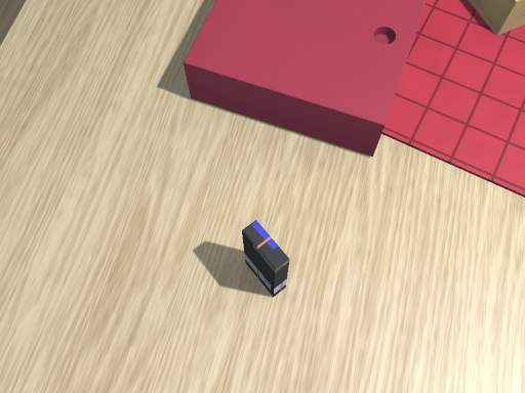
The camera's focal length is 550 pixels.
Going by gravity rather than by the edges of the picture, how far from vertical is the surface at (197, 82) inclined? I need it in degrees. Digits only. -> 0
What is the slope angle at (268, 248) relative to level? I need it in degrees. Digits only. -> 1
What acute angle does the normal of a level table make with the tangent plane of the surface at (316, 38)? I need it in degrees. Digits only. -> 90
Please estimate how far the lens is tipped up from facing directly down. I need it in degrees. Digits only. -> 24
